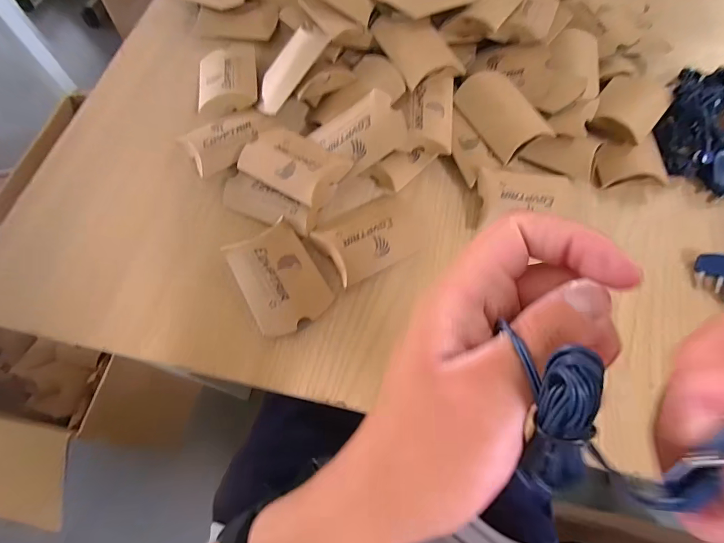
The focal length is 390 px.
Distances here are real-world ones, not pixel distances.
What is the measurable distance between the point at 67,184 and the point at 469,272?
368 mm

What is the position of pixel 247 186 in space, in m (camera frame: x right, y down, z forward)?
(-0.097, -0.072, 0.328)

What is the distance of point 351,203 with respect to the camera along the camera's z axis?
13.43 inches

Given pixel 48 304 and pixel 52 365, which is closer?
pixel 48 304

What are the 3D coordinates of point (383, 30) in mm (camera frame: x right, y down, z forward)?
(19, -219, 352)

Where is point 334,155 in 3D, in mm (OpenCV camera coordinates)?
(-23, -98, 326)

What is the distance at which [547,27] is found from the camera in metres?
0.362

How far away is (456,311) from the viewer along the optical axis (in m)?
0.132

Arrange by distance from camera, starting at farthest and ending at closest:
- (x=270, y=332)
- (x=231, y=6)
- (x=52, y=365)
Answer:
1. (x=52, y=365)
2. (x=231, y=6)
3. (x=270, y=332)

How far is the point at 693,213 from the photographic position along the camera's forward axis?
34.5cm

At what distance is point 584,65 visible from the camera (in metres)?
0.369

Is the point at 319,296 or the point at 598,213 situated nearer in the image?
the point at 319,296

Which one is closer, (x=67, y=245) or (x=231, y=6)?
(x=67, y=245)

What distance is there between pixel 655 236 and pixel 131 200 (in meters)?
0.454

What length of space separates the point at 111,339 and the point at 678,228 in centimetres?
47.1

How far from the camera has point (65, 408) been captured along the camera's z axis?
2.475 feet

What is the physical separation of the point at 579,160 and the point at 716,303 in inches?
6.18

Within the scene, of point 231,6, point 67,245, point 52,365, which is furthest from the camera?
point 52,365

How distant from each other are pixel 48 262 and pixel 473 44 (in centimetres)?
42.8

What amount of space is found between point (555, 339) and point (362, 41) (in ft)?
1.108

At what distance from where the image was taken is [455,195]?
34.6cm

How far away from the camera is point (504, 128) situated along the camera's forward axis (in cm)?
34.6

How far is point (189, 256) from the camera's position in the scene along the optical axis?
0.323 meters
